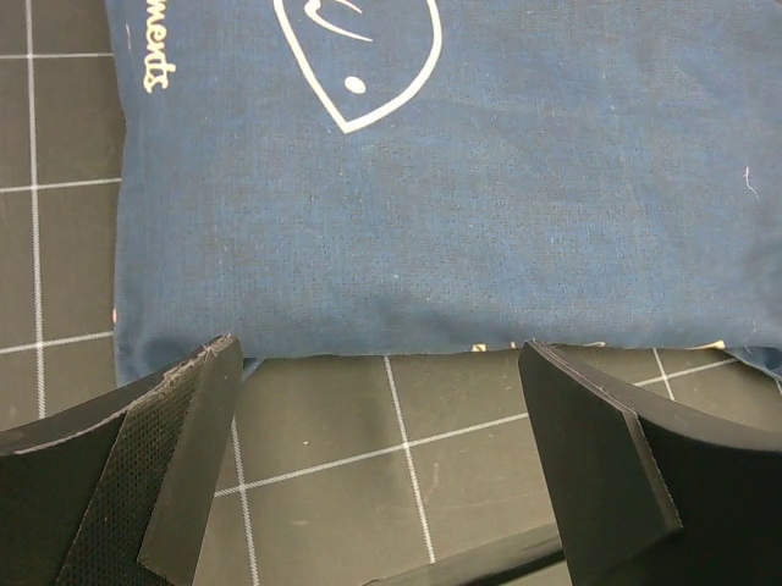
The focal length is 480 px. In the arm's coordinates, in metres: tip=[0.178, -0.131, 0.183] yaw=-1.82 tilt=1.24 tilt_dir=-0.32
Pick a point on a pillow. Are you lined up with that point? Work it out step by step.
Pillow: pixel (359, 176)
Spot straight below the gripper: (330, 416)
Offset right in the picture ≈ 0.002 m
Offset up in the picture ≈ 0.117 m
Picture right, in the arm's axes = (cos(yaw), sin(yaw)) = (cos(-1.82), sin(-1.82)) = (-0.247, -0.969)
Picture up, in the arm's axes = (-sin(yaw), cos(yaw)) = (0.969, -0.247)
Move = offset right * picture right + offset up * picture up = 0.002 * (-0.247, -0.969) + 0.117 * (0.969, -0.247) = (0.113, -0.031) m
New position = tip + move = (0.178, -0.131) + (0.113, -0.031) = (0.291, -0.162) m
Distance to move = sqrt(0.113^2 + (-0.031)^2) = 0.117 m
Lined up (within 0.02 m)? 0.117 >= 0.02, so no
